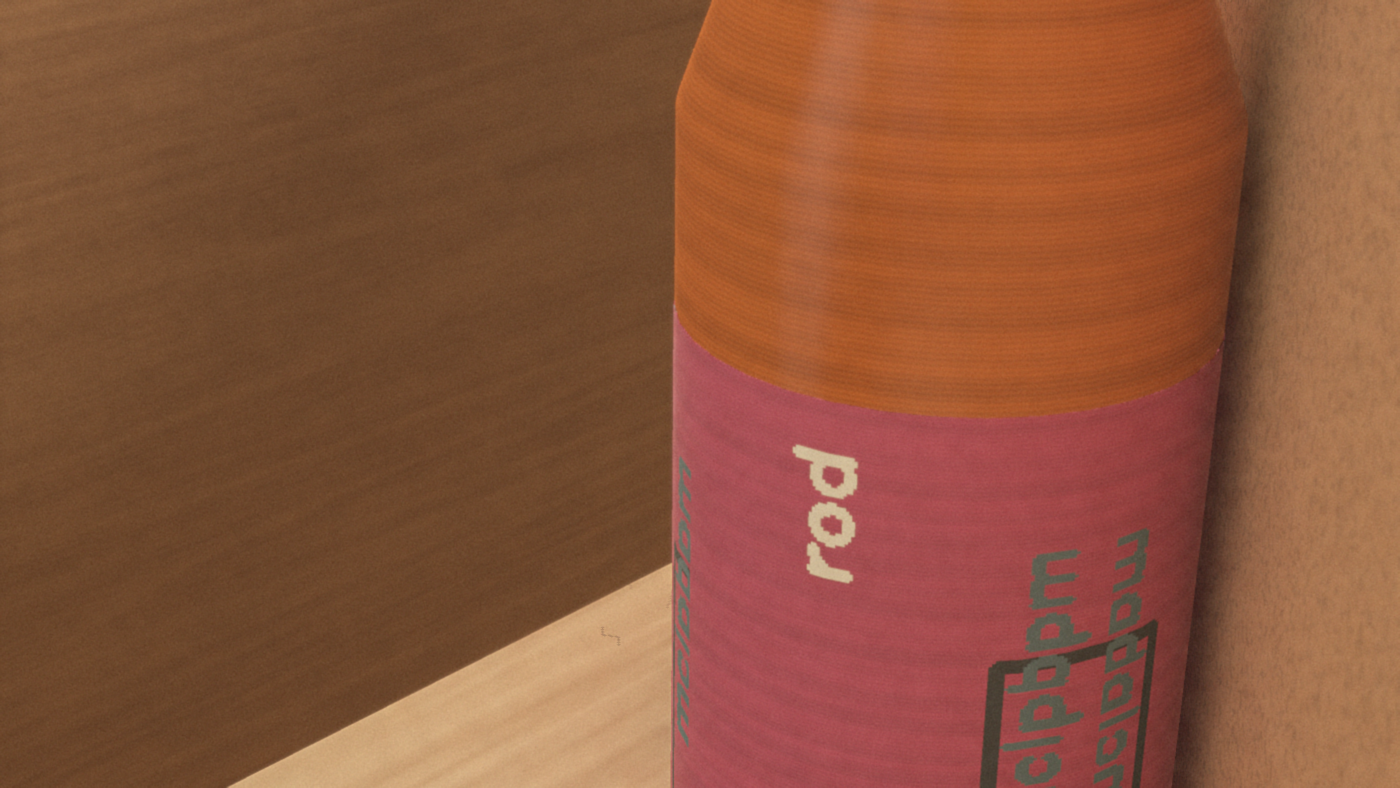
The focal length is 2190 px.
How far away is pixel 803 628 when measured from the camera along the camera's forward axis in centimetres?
22.9

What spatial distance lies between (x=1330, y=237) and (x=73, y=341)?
53.7 cm

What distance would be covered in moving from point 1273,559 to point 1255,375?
23 millimetres

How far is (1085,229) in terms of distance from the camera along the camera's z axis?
0.680 ft

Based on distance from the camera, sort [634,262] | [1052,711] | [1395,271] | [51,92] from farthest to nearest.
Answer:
[634,262]
[51,92]
[1052,711]
[1395,271]

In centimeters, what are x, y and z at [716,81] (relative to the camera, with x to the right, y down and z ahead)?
(0.2, -3.1, 21.9)

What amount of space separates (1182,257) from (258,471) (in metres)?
0.558

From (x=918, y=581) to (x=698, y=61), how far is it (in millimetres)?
58

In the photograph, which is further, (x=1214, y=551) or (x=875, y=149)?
(x=1214, y=551)

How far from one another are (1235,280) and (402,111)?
0.529 metres

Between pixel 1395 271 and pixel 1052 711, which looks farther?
pixel 1052 711

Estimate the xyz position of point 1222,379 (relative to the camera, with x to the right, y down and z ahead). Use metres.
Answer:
(0.059, -0.002, 0.246)

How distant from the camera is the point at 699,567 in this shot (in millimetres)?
240

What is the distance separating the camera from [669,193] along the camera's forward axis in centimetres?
85.2

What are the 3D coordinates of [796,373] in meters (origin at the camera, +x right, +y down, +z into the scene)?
(0.010, -0.002, 0.218)

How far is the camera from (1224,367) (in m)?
0.245

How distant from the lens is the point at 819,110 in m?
0.208

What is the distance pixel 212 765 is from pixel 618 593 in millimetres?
388

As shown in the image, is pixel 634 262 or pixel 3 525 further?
pixel 634 262

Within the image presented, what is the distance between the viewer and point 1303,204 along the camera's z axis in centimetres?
20.2

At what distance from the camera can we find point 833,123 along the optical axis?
208 millimetres

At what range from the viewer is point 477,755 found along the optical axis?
14.34 inches

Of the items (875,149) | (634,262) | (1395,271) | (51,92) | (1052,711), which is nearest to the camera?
(1395,271)
